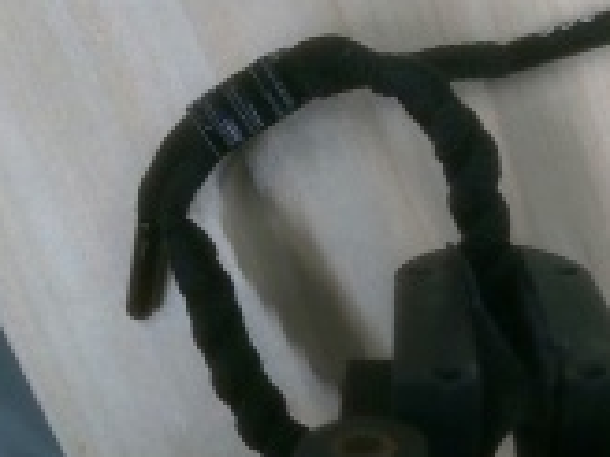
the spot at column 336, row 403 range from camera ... 11.5 centimetres
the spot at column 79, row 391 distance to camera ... 12.9 centimetres
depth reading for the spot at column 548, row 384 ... 7.3 centimetres
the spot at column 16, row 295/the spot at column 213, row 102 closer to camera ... The spot at column 213, row 102
